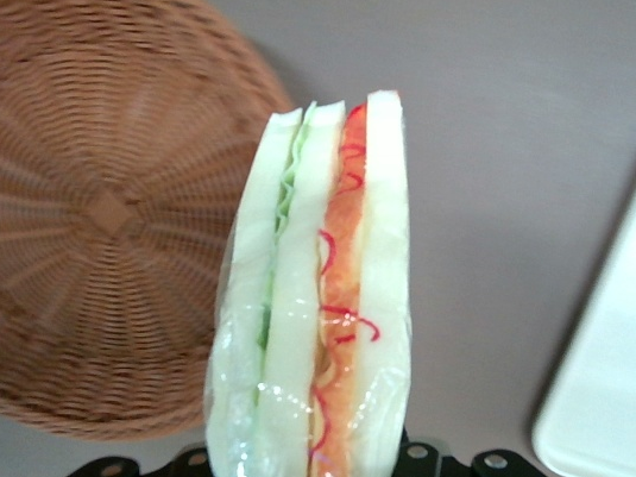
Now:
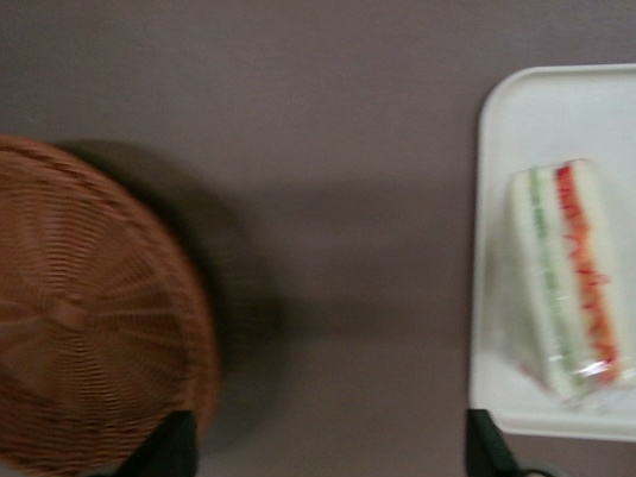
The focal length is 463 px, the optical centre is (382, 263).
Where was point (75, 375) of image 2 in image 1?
[81, 289]
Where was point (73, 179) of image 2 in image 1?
[231, 55]
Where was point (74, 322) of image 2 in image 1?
[113, 225]
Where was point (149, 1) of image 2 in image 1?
out of view
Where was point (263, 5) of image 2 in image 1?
out of view
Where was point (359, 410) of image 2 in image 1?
hidden
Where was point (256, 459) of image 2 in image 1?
hidden
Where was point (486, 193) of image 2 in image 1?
[628, 229]
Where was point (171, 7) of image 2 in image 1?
out of view
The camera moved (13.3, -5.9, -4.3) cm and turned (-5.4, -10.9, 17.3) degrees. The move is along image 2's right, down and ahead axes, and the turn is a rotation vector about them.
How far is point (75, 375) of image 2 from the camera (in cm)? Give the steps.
Same point in image 1: (81, 289)
Lens distortion: small
With the camera's turn undone = (81, 289) rotated by (5.4, 10.9, -17.3) degrees = (207, 313)
Shift in x = 207 - 75 = 132 px
Pixels from centre = 207 - 382 = -175 px
Depth = (focal length * move right - pixels from centre * move ahead) / shift = (463 * 13.3 - (-175) * (-4.3)) / 132 = (6157.9 - 752.5) / 132 = 5405.4 / 132 = 40.9 cm
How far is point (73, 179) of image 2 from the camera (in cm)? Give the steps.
Same point in image 1: (231, 55)
Lens distortion: small
With the camera's turn undone = (231, 55) rotated by (5.4, 10.9, -17.3) degrees = (259, 56)
Shift in x = 259 - 73 = 186 px
Pixels from centre = 259 - 382 = -123 px
Depth = (focal length * move right - pixels from centre * move ahead) / shift = (463 * 13.3 - (-123) * (-4.3)) / 186 = (6157.9 - 528.9) / 186 = 5629 / 186 = 30.3 cm
